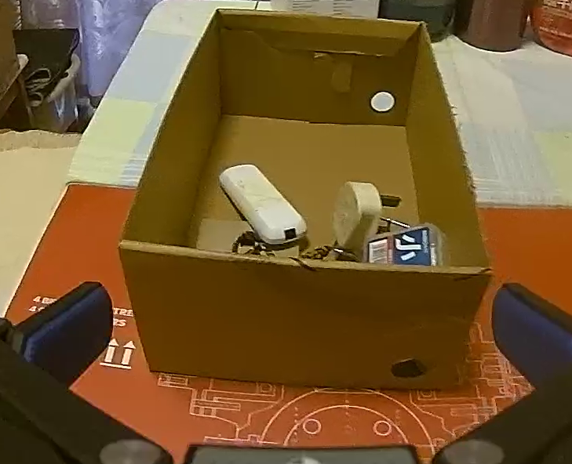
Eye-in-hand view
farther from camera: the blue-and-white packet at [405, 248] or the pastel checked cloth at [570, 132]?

pastel checked cloth

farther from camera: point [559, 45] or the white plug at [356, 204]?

point [559, 45]

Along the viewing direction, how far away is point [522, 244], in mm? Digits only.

504

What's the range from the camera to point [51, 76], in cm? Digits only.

153.4

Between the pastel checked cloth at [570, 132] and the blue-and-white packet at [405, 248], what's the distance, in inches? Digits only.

14.5

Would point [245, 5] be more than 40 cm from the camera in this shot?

Yep.

